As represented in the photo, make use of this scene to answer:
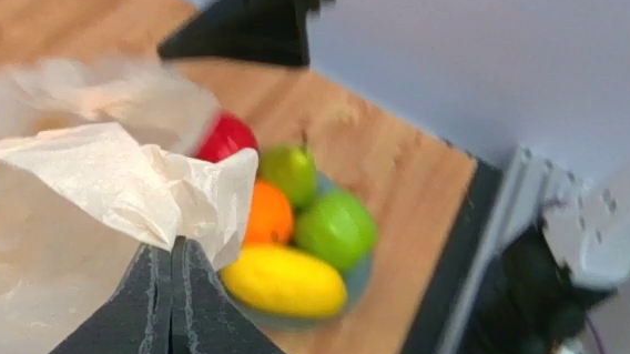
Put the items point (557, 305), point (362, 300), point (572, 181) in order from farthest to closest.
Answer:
point (572, 181) → point (362, 300) → point (557, 305)

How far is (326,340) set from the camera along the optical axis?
0.691m

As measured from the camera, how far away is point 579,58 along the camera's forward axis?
894 mm

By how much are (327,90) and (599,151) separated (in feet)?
1.101

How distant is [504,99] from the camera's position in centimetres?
95.6

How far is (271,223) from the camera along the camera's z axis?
668 millimetres

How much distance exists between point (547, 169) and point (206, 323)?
0.936 metres

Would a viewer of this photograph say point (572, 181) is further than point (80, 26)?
Yes

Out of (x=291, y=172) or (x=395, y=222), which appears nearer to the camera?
(x=291, y=172)

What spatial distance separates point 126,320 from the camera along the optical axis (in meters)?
0.097

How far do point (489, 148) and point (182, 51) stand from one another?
2.245 feet

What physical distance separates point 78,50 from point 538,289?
556 mm

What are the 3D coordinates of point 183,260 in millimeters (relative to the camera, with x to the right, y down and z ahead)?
(-24, 15, 129)

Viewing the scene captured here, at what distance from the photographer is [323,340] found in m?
0.690

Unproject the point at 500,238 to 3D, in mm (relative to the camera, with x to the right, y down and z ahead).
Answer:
(205, 69, 872)

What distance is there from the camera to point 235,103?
34.09 inches

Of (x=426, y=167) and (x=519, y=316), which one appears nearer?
(x=519, y=316)

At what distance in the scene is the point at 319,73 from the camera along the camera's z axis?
3.150ft

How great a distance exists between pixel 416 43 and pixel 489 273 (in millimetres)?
315

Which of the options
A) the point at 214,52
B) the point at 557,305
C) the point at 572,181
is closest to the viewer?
the point at 214,52

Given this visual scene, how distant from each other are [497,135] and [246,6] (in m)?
0.689

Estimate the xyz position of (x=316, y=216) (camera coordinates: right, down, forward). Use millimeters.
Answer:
(-1, 37, 684)

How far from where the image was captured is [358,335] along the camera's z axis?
709 mm
